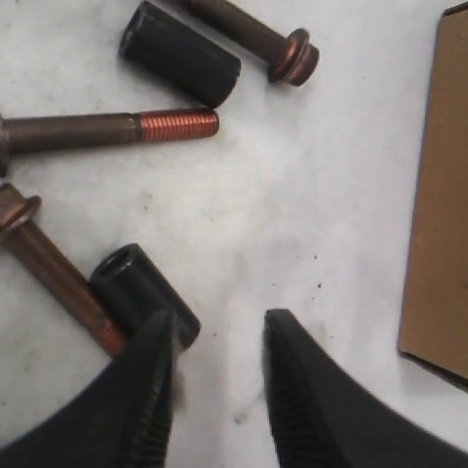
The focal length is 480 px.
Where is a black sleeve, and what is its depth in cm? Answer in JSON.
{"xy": [142, 293], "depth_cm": 13.8}
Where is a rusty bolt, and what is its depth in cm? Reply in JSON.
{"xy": [45, 257], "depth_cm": 13.0}
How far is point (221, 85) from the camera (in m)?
0.147
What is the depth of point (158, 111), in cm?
14.6
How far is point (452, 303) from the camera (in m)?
0.187
